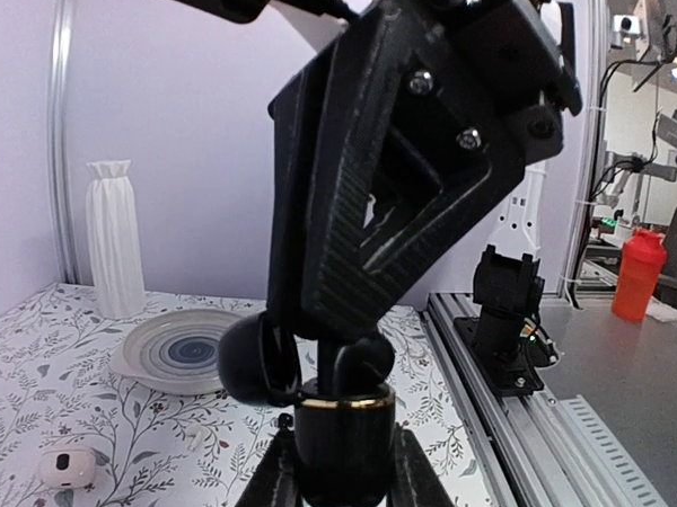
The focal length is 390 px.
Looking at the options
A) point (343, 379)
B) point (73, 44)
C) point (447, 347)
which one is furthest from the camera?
point (73, 44)

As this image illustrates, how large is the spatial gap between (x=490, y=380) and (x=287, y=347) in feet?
1.368

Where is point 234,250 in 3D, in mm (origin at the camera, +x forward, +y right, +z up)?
(677, -188, 5)

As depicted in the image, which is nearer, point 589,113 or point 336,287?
point 336,287

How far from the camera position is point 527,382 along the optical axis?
0.415 meters

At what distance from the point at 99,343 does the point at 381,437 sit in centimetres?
52.7

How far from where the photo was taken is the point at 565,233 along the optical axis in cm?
66.7

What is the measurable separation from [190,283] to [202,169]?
0.713 feet

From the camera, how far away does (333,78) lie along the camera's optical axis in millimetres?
88

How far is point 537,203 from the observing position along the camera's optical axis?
1.325 feet

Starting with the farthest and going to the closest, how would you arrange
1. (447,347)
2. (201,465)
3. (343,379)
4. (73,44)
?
(73,44) → (447,347) → (201,465) → (343,379)

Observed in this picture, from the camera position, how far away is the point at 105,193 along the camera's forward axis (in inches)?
18.66

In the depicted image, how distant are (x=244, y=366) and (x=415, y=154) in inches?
2.81

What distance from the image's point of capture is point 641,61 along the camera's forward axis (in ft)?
1.528

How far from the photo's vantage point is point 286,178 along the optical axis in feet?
0.311

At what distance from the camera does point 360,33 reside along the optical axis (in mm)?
84

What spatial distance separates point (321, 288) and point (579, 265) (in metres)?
0.762

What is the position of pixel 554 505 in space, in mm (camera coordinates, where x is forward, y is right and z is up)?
(246, 185, -217)

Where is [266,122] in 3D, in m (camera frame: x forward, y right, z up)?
(0.609, -0.119, 0.218)

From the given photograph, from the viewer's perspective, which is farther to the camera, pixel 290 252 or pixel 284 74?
pixel 284 74

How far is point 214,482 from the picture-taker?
0.273 meters

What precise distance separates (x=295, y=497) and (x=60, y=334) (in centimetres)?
57.3

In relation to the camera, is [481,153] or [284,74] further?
[284,74]
